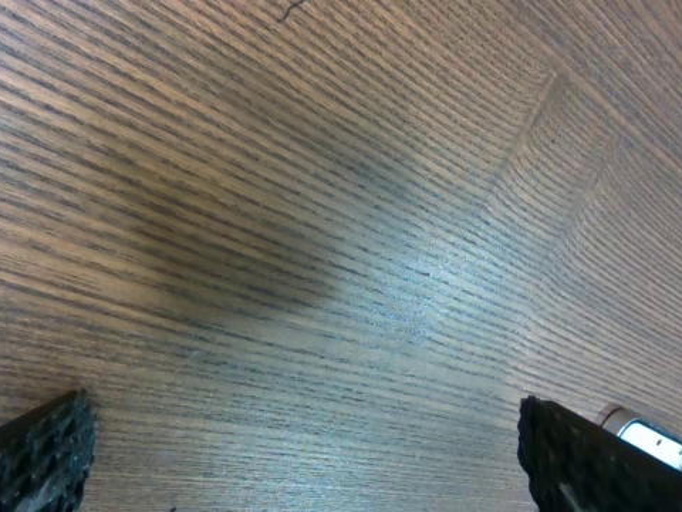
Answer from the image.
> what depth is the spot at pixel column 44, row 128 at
7.7 cm.
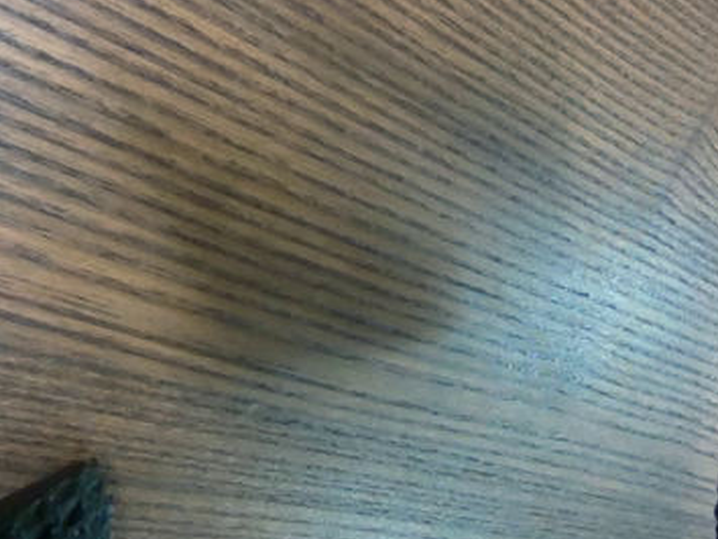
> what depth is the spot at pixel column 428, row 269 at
11.1 cm.
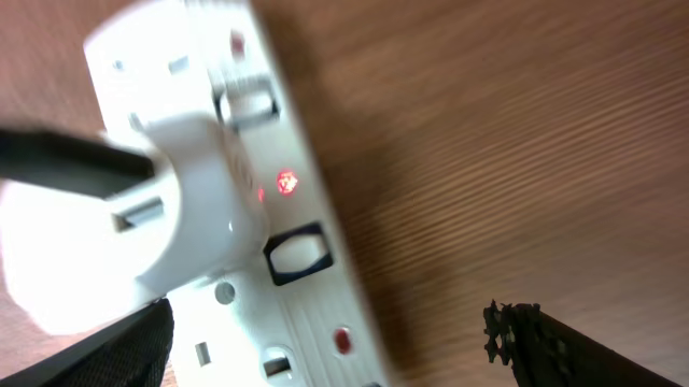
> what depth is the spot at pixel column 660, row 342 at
11.1 cm.
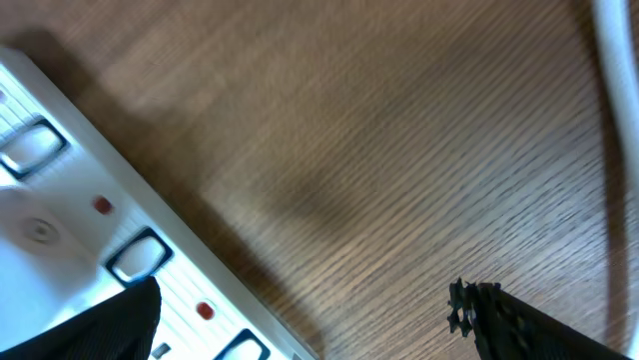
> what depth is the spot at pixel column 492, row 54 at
12.8 cm.
